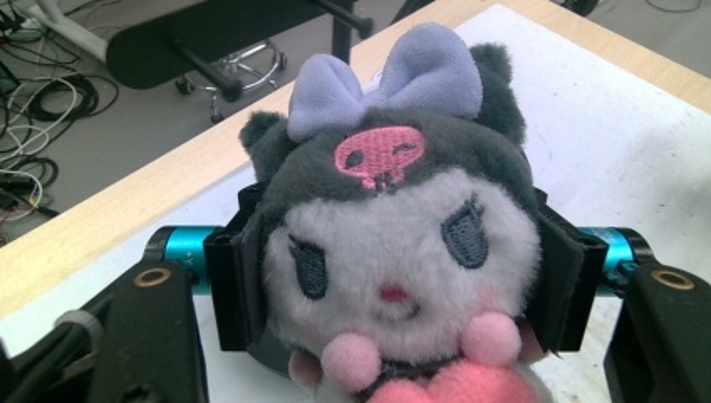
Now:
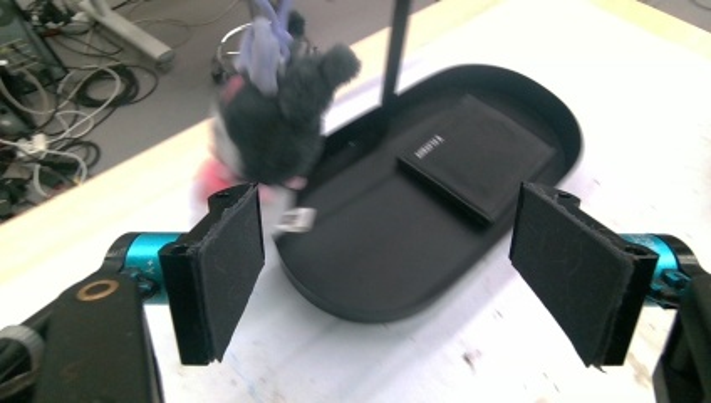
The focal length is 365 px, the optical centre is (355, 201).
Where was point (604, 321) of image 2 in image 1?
on the gripper
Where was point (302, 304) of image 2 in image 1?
[250, 363]
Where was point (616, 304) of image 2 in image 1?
on the gripper
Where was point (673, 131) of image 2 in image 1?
[617, 157]
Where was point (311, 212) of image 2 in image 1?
hidden
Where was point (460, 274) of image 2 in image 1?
hidden
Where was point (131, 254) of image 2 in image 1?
on the gripper
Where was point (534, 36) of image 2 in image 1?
hidden
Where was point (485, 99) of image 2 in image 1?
hidden
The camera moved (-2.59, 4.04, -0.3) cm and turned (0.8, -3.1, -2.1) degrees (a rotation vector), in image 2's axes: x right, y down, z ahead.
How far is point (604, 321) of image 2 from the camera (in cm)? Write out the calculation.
Match in image 1: it moves with the camera, so can't triangulate
Estimated depth ≈ 7.2 cm
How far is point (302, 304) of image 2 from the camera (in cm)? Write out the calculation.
Match in image 1: (250, 363)
Lens distortion: small
Corrected for the turn = (250, 363) rotated by (-0.8, 3.1, 2.1) degrees = (265, 363)
Disparity in y = 363 − 304 = 59 px
Pixels from centre = 363 − 201 = 162 px
Depth = (focal length × move down − pixels from centre × move ahead) ÷ disparity = (365 × 4.04 − 162 × (-0.3)) ÷ 59 = (1474.6 − (-48.6)) ÷ 59 = 1523.2 ÷ 59 = 25.8 cm
